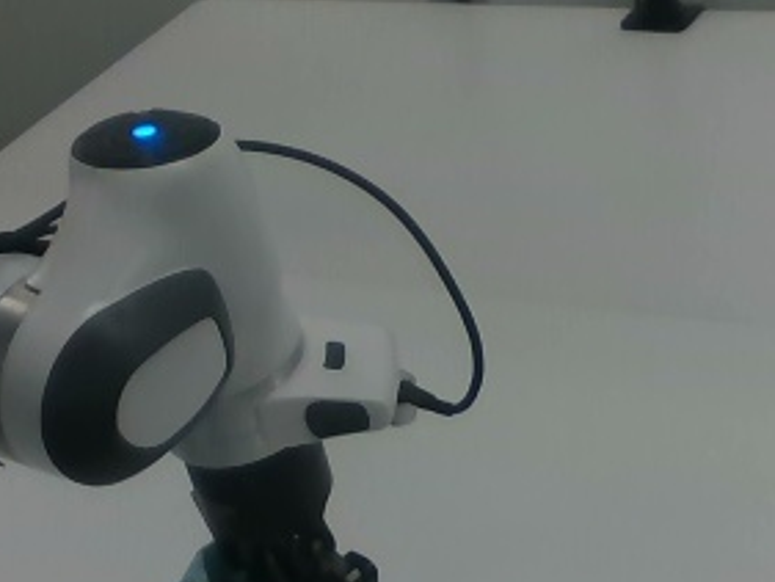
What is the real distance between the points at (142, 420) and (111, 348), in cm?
3.7
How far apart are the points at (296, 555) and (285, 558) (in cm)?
1.4
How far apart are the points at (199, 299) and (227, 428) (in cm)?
9.5
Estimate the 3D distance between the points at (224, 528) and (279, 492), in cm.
4.1
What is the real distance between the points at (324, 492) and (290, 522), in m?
0.026
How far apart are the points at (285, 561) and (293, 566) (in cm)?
0.5
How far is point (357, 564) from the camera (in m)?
0.895
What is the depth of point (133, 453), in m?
0.743
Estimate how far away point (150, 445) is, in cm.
74.9
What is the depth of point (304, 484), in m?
0.882
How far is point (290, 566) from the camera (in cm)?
92.2
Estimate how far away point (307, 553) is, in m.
0.899
